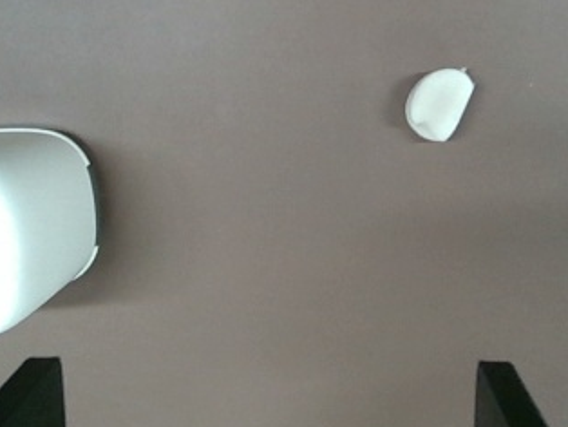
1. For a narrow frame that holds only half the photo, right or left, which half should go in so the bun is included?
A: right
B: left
A: right
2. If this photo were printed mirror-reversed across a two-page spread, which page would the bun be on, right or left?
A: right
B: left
B: left
